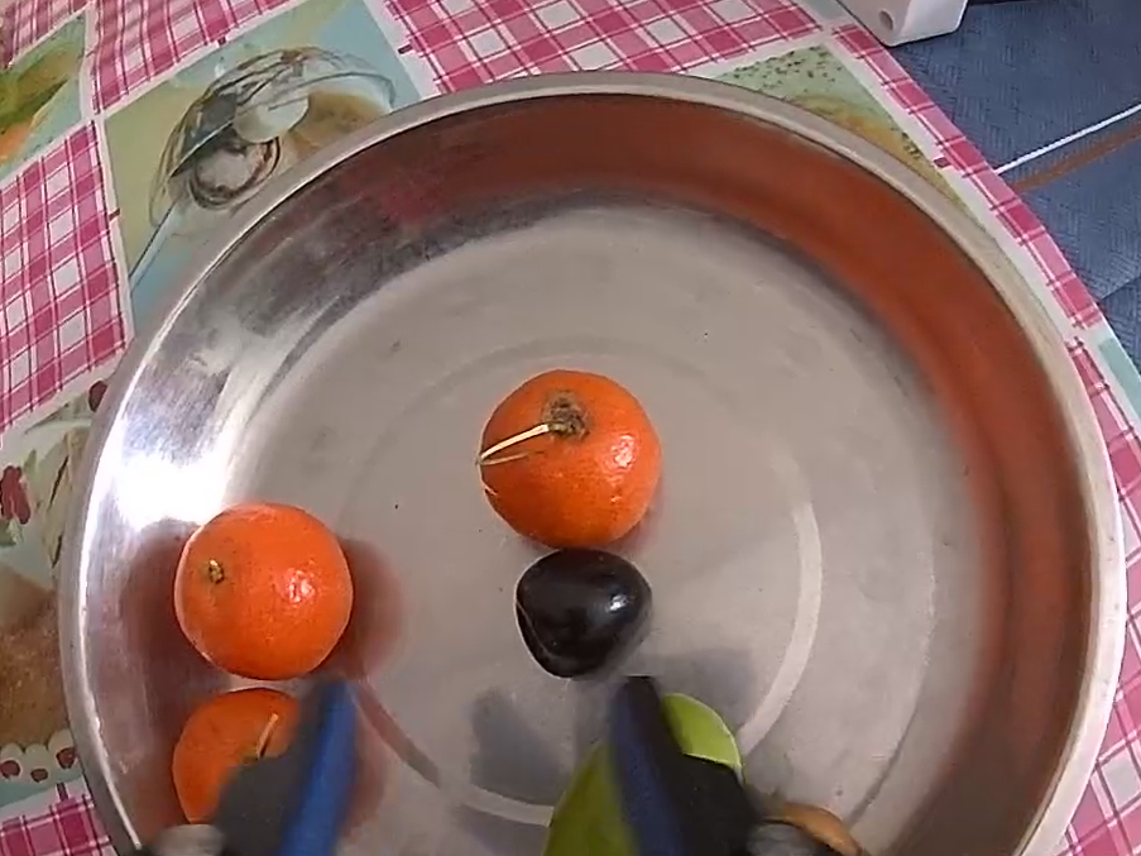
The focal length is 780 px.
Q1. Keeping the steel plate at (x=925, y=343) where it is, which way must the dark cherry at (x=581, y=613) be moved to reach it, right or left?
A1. Right

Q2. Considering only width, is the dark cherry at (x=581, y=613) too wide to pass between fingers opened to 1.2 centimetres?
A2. Yes

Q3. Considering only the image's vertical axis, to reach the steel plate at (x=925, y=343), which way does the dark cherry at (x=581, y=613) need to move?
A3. Up

